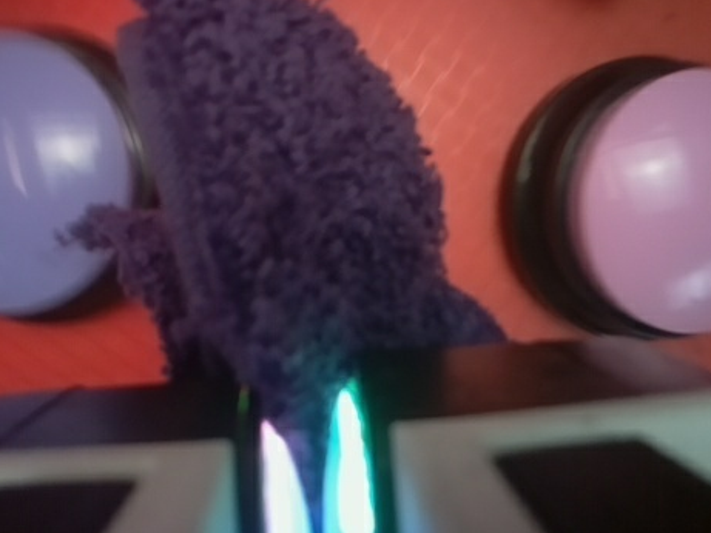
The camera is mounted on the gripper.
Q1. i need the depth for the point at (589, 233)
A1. 0.13 m.

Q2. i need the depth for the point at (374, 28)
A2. 0.14 m.

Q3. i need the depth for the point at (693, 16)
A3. 0.15 m.

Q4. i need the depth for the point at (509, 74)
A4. 0.15 m.

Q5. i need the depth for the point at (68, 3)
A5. 0.14 m.

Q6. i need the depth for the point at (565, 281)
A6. 0.14 m.

